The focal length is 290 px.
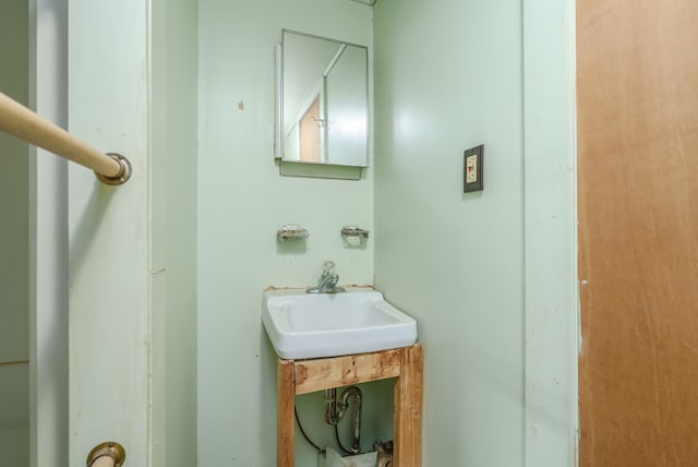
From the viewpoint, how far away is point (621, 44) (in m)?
0.44

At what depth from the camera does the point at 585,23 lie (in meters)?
0.49

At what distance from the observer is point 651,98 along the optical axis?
41cm

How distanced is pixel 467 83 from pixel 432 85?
0.17 meters

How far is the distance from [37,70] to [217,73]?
86 cm

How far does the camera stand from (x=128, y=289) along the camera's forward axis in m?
0.45

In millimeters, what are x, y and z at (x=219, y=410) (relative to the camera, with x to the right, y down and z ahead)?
(-533, 731, 1185)

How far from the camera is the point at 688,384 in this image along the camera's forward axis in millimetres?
374

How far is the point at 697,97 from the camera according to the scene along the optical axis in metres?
0.36

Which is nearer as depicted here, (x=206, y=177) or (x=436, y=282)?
(x=436, y=282)

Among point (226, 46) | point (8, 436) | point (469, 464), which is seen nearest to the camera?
point (469, 464)

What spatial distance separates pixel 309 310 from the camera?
1.17m

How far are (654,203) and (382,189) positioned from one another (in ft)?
3.14

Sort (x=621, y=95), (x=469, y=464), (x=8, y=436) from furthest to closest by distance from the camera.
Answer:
(x=8, y=436), (x=469, y=464), (x=621, y=95)

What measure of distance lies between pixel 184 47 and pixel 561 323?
4.08ft

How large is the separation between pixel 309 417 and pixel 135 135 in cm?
131

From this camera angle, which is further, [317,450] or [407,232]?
[317,450]

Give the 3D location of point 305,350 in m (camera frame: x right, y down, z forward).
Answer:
(-0.12, 0.34, 0.82)

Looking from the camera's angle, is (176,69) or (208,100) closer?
(176,69)

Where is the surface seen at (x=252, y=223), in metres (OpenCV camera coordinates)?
(-0.42, -0.04, 1.24)

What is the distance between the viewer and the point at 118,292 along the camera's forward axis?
1.47 feet

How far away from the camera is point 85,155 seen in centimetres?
34

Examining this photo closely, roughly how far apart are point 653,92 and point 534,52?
231 millimetres
